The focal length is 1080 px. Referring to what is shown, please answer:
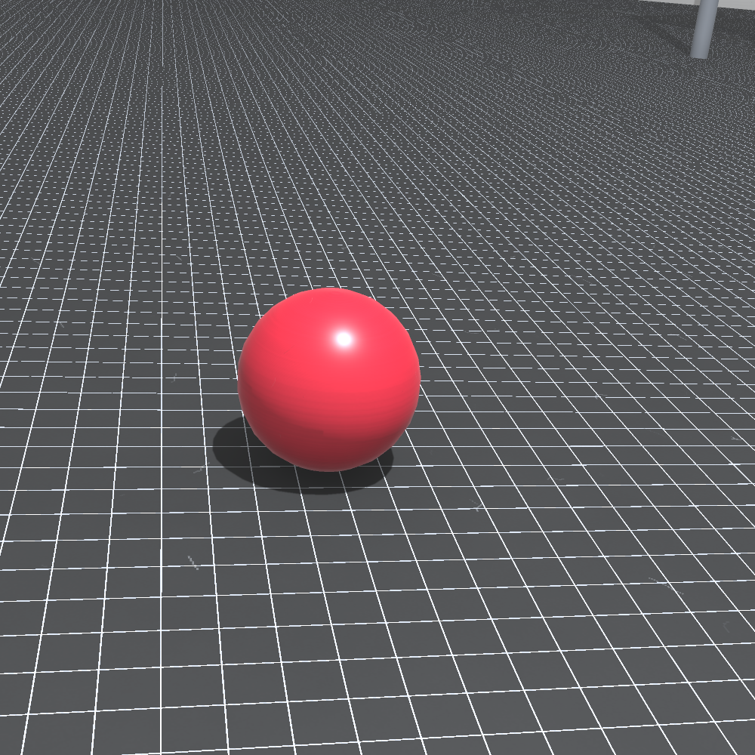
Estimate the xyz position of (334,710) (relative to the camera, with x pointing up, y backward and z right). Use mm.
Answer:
(-73, -237, -10)

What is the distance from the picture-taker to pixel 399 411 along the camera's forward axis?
0.318 m

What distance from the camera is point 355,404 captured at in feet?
1.010

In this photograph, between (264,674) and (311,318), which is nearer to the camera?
(264,674)

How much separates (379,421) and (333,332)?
0.029m

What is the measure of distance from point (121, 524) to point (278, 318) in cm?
7.4

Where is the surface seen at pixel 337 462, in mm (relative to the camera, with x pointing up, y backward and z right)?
(-25, -320, -12)

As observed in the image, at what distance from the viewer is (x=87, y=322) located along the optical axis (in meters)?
0.436

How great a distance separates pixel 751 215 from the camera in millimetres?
725

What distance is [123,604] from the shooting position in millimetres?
266

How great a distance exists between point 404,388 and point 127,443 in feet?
0.305

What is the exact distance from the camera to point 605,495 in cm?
34.0

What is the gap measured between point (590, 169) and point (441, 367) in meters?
0.443

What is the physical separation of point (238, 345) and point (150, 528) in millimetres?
141

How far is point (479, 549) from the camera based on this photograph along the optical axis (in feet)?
0.998

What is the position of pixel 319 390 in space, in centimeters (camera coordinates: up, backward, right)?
(-0.4, -30.6, -1.6)

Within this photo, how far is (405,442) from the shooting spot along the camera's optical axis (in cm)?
36.3

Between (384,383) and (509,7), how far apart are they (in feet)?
7.692

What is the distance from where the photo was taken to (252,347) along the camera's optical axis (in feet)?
1.046
